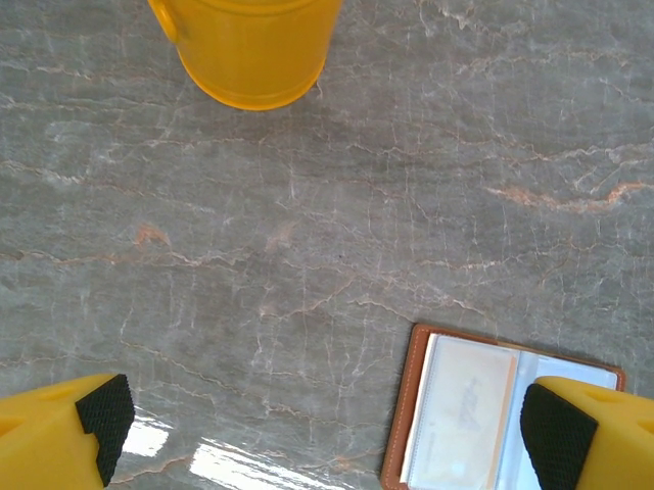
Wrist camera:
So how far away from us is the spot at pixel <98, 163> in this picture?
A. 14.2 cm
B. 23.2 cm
B
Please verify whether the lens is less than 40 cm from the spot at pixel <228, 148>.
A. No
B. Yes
B
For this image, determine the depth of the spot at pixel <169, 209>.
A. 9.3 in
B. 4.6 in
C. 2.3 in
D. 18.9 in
A
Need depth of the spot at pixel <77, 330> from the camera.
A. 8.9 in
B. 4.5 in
A
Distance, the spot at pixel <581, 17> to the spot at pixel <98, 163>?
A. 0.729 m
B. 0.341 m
B
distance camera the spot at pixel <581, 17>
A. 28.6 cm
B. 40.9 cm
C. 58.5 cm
A
